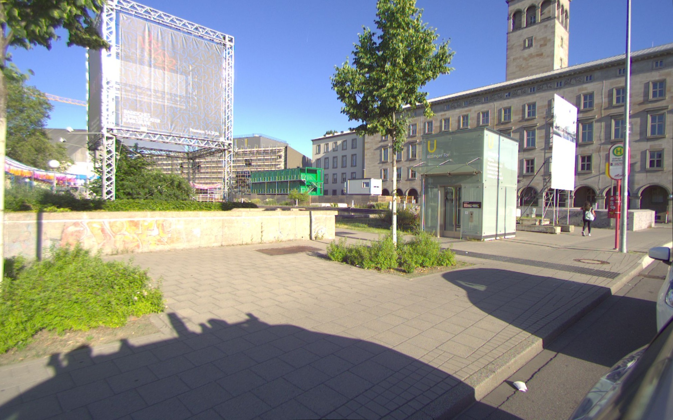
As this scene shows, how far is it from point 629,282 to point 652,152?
49.4m

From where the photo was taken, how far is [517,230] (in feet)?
57.5

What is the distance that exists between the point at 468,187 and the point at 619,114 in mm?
46022

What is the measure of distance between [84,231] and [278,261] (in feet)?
13.7

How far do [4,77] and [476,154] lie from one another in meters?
13.4

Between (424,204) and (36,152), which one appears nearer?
(424,204)

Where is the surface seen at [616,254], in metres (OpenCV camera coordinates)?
(8.06, 1.32, 9.85)

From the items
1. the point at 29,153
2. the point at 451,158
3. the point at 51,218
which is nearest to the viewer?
the point at 51,218

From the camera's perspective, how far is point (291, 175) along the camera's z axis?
78.7 m

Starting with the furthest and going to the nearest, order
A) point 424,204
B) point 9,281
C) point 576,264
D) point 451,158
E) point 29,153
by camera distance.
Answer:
point 29,153 > point 424,204 > point 451,158 > point 576,264 > point 9,281

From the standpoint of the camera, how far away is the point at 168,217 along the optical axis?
336 inches

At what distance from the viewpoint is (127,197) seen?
1529 cm

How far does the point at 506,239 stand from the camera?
1343cm

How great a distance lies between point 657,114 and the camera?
42.8 metres

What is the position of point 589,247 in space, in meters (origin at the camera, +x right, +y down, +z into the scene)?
(8.62, 1.33, 11.66)

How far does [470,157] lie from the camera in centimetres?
1364

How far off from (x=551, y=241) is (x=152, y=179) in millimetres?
16654

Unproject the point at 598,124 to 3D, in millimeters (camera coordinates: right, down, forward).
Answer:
(35864, -10623, 46779)

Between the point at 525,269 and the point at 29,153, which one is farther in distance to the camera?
the point at 29,153

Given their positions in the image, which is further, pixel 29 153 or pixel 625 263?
pixel 29 153

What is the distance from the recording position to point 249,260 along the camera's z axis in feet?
24.3

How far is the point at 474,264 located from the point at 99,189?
15.2 meters

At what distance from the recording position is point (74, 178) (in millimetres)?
30952
